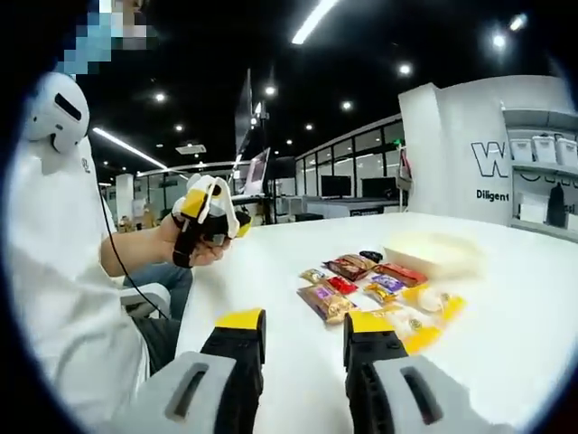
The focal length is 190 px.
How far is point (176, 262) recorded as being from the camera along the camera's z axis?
25.4cm

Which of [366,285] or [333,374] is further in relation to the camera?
[366,285]

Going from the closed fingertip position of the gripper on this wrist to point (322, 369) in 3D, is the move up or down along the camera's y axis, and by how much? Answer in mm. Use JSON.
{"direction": "down", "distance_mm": 53}

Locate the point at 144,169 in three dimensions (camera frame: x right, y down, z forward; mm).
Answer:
(-4636, -1693, 4049)

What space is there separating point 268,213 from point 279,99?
2.908 meters

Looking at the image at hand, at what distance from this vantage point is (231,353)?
0.065m

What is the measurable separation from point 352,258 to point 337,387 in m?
0.241

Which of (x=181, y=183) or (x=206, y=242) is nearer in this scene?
(x=206, y=242)

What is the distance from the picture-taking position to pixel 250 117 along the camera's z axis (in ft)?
2.498

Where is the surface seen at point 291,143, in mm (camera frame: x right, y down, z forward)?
(-275, -2370, 5068)

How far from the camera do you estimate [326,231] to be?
2.044 feet

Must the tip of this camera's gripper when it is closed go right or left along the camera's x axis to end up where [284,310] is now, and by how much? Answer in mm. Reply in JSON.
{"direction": "left", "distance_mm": 30}

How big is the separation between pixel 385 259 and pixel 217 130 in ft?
15.636

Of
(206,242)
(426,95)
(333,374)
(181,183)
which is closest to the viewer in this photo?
(333,374)

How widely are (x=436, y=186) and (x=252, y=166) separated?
2.293 metres

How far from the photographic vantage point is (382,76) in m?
2.062

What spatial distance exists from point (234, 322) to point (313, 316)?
0.119m

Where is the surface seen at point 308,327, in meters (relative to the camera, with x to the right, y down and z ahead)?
(0.007, 0.100, 0.169)

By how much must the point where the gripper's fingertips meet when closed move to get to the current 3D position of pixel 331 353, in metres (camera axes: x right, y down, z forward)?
(0.015, 0.050, 0.004)

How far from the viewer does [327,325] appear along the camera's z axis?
17.1cm

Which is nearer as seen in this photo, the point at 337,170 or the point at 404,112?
the point at 404,112

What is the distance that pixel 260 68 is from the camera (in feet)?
6.507

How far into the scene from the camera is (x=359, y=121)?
12.312ft

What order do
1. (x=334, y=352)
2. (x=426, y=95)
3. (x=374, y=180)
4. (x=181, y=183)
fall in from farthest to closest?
(x=181, y=183)
(x=374, y=180)
(x=426, y=95)
(x=334, y=352)

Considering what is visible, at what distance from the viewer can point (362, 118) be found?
3627mm

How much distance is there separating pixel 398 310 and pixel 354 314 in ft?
0.294

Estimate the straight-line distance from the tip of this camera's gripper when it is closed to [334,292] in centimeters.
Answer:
8.3
